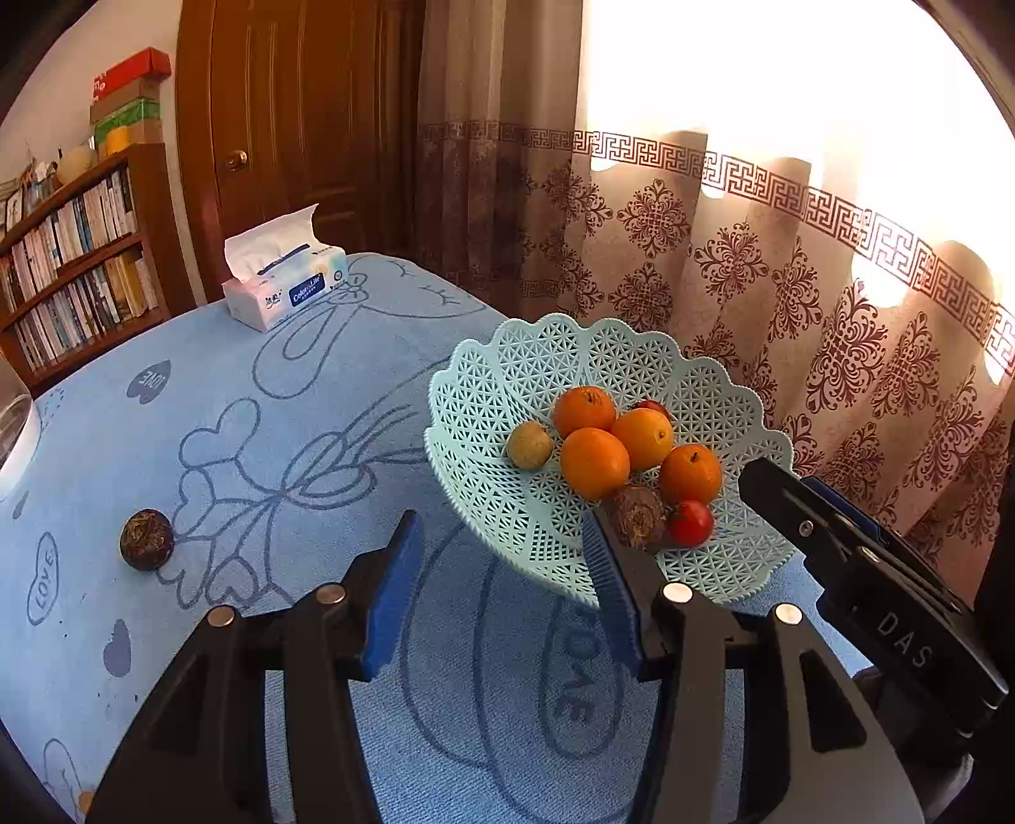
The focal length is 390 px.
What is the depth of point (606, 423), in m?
0.230
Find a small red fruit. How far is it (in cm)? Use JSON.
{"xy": [692, 521], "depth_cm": 18.4}
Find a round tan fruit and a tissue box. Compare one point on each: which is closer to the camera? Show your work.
Round tan fruit: pixel (530, 444), depth ≈ 22.3 cm
Tissue box: pixel (304, 276), depth ≈ 36.0 cm
Comparison: 22.3 < 36.0
Closer: round tan fruit
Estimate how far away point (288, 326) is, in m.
0.346
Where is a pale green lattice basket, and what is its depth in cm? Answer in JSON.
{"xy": [526, 516], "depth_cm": 20.7}
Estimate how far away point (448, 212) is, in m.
0.891
